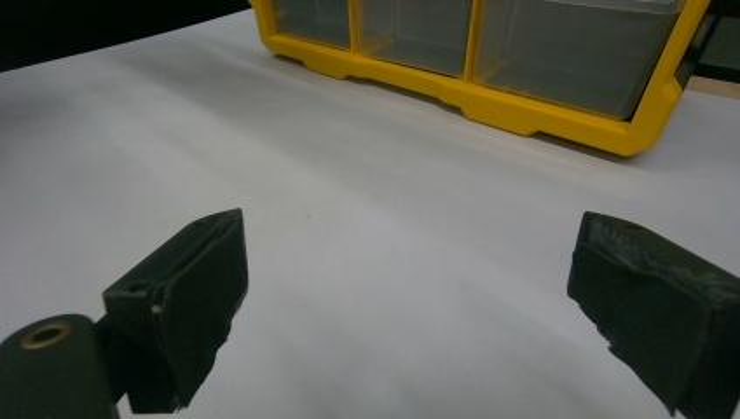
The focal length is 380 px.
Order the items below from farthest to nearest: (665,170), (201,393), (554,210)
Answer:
(665,170)
(554,210)
(201,393)

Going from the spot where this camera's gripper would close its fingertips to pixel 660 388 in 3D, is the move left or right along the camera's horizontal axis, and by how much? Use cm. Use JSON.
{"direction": "right", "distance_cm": 4.4}

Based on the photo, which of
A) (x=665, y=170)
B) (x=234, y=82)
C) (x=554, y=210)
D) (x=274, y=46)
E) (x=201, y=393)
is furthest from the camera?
(x=274, y=46)

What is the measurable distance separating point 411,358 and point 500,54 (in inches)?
9.02

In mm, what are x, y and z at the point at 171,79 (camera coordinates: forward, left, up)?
(406, 212, 139)

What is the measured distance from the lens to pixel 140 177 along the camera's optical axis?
26.9cm

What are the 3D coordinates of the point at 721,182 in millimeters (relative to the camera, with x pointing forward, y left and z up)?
(237, -222, 17)

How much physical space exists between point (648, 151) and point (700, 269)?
0.251 m

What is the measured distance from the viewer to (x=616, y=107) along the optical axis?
0.810 feet

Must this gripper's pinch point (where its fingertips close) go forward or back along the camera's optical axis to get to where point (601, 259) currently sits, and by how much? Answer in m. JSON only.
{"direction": "back", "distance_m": 0.031}

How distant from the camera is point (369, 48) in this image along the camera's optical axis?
35.6 cm

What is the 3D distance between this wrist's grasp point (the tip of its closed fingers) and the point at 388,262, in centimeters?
8.9

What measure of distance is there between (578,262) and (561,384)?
8.6 centimetres

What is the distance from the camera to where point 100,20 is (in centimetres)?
52.9

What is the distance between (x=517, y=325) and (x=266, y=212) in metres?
0.153

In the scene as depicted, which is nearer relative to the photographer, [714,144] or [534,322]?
[534,322]

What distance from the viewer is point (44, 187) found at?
0.866 ft

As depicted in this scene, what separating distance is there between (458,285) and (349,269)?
0.055 m

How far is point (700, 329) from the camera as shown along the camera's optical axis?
0.061m

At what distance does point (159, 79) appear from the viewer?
40.7cm

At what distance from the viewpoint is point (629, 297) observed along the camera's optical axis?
7.5cm

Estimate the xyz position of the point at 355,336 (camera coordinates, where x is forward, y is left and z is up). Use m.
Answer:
(0.168, 0.006, -0.056)

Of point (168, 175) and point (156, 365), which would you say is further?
point (168, 175)

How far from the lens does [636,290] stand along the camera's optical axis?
0.073 m

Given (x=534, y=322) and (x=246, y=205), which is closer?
(x=534, y=322)

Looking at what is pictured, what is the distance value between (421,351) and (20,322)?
0.623 ft

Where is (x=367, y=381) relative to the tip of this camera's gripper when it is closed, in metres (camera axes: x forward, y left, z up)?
(0.040, 0.010, -0.063)
